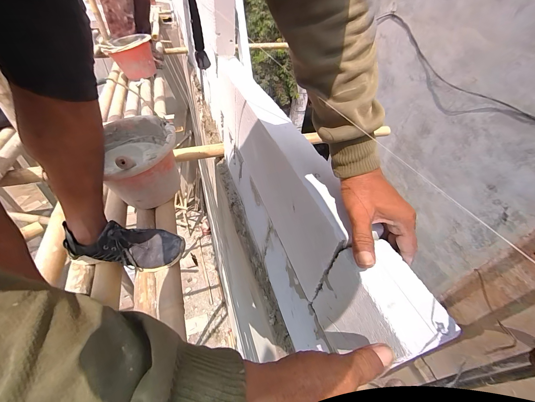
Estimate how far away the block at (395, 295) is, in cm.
33.6
